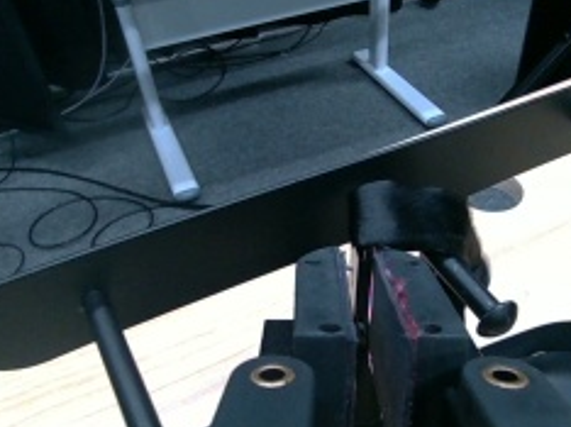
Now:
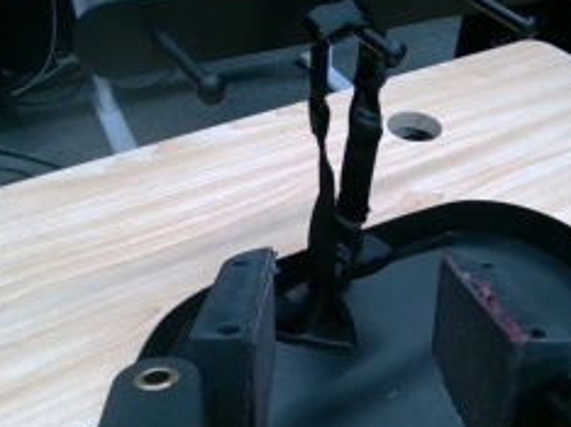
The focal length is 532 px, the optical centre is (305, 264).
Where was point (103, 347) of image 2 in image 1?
out of view
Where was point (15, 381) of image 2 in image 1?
out of view
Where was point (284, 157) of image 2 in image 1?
hidden
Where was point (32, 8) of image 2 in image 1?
[82, 24]
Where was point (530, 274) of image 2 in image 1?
out of view
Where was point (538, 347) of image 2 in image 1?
on the gripper
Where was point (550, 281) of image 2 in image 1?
out of view
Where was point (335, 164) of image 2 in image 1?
hidden
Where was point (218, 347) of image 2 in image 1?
on the gripper
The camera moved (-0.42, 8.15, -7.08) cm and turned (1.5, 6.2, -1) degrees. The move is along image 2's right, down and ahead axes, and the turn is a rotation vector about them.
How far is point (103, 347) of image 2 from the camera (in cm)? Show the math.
In image 1: out of view, so can't triangulate
Estimated depth ≈ 31.0 cm
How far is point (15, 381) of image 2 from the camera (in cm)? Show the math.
In image 1: out of view, so can't triangulate
Estimated depth ≈ 29.4 cm
